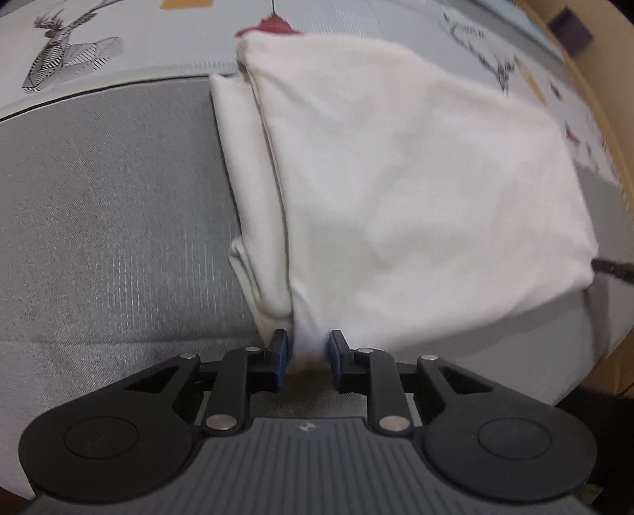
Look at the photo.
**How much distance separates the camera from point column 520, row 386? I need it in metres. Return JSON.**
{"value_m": 0.218}

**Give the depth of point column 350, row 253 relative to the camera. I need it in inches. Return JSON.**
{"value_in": 6.5}

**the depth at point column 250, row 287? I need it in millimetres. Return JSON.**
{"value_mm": 173}

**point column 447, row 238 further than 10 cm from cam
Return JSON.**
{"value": true}

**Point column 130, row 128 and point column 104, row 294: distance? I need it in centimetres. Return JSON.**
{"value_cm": 12.0}

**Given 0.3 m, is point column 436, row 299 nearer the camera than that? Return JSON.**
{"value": true}

